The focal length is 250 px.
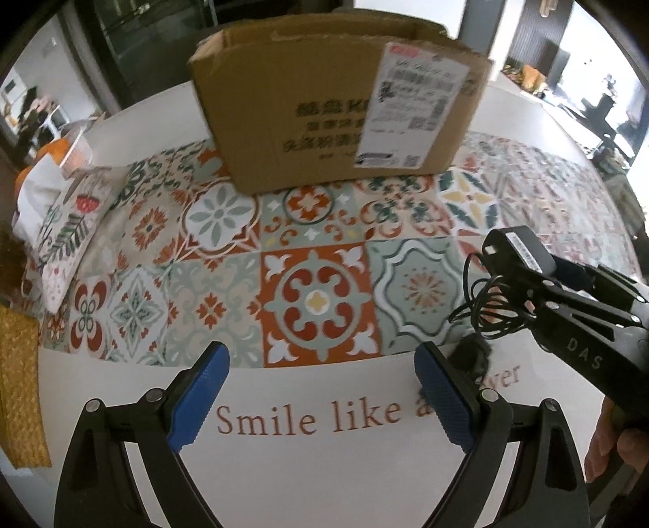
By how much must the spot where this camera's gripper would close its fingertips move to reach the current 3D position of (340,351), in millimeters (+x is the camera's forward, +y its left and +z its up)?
(57, -15, -24)

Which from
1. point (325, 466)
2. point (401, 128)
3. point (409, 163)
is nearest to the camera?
point (325, 466)

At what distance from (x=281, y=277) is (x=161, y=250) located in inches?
5.42

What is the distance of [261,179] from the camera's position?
21.7cm

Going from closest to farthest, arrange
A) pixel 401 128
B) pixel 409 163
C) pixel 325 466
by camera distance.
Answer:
pixel 325 466
pixel 401 128
pixel 409 163

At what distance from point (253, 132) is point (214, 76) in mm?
59

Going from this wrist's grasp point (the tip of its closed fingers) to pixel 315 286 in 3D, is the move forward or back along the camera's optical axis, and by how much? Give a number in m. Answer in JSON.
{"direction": "forward", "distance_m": 0.076}

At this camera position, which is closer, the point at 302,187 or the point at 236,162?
the point at 236,162

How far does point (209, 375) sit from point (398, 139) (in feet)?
0.741

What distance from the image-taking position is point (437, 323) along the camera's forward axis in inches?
7.61

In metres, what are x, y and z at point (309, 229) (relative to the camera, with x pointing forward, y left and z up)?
(0.227, 0.011, 0.043)

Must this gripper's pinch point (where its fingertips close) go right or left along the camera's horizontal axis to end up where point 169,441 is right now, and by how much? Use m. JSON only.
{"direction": "left", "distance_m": 0.045}

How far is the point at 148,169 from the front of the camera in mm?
274

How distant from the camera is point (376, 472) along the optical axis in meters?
0.151

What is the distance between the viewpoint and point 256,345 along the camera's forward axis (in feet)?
0.624

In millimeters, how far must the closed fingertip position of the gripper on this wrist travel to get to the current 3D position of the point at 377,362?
77

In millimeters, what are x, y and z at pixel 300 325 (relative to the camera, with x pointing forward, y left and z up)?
(195, 17, -39)

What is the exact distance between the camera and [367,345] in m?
0.189

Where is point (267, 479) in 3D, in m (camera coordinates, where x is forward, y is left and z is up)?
(0.149, 0.044, -0.165)

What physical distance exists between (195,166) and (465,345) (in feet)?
1.131

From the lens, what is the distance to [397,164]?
225 millimetres

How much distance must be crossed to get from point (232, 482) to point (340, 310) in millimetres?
181

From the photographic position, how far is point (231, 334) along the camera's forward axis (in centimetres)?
19.4

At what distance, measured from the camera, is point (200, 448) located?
0.516ft

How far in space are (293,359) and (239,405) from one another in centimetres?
5.9

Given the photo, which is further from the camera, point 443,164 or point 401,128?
point 443,164

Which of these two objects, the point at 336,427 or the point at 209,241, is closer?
the point at 336,427
